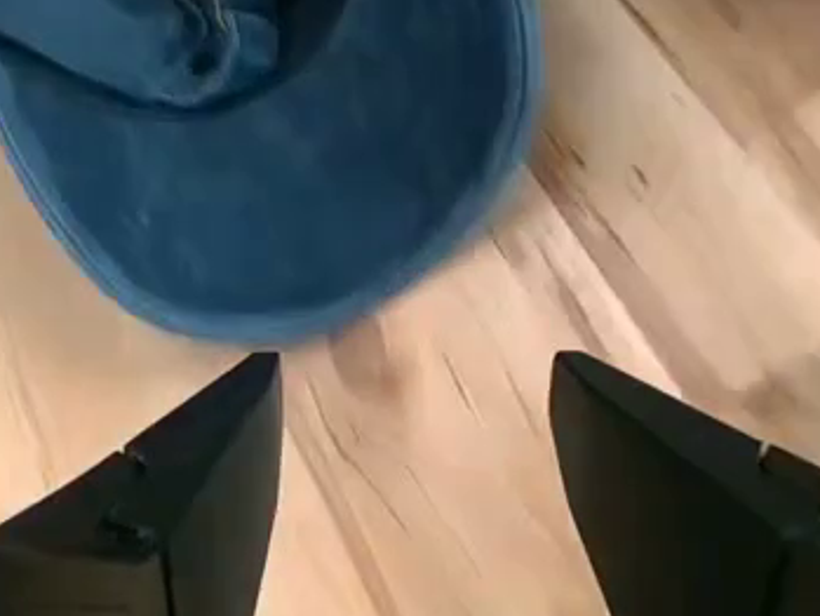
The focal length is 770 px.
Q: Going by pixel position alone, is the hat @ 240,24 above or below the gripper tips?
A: Above
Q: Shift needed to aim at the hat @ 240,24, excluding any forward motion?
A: Left by 4.6 cm, then up by 3.9 cm
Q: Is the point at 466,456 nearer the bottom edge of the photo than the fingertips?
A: Yes
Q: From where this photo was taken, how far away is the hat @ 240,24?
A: Approx. 23.3 cm
